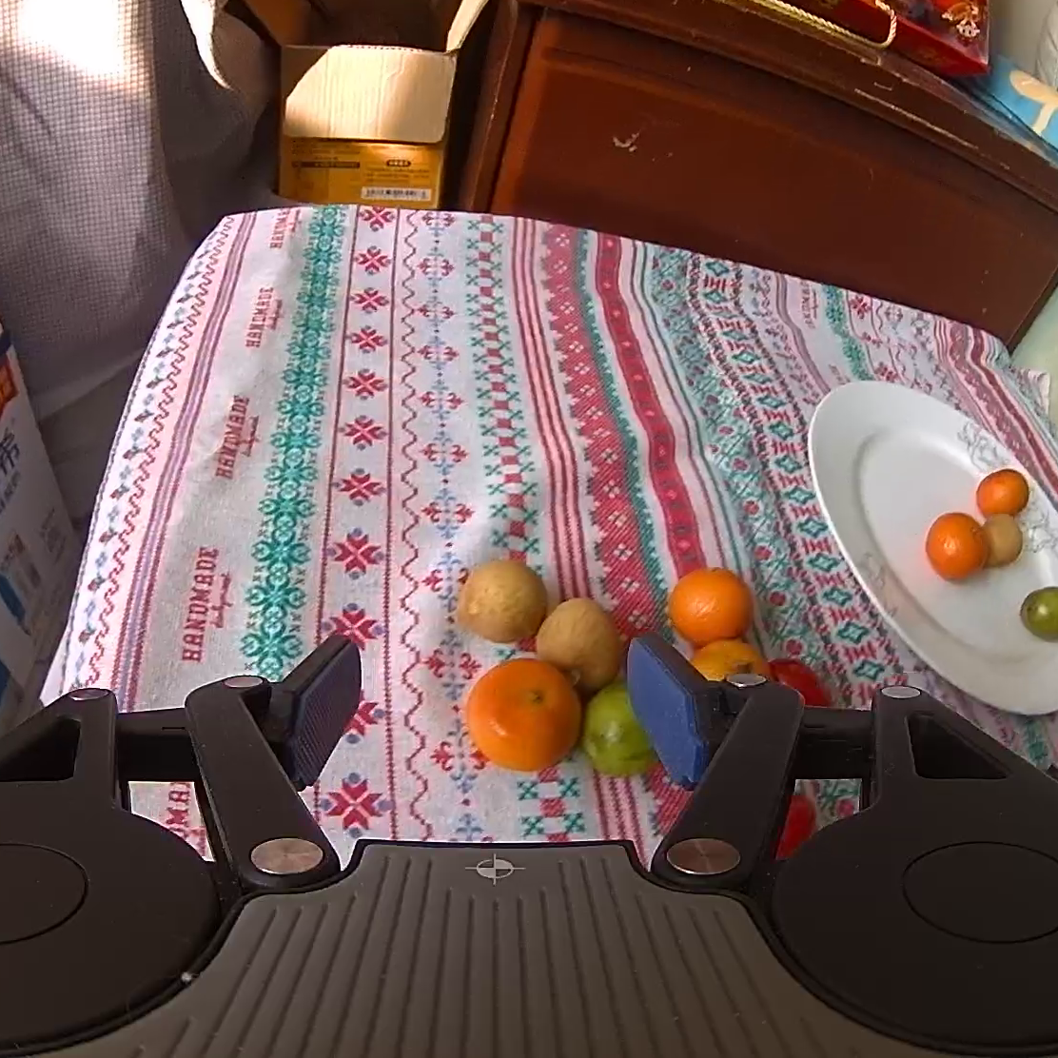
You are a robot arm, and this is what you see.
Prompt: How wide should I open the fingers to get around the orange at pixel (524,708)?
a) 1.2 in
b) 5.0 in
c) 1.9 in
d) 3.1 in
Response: a

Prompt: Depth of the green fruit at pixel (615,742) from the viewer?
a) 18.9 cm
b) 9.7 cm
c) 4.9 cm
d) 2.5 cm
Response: a

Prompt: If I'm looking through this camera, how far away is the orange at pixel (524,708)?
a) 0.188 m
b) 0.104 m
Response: a

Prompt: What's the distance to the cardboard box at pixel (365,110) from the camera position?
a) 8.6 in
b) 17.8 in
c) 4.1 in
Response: b

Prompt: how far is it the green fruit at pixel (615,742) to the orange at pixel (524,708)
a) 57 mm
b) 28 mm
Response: b

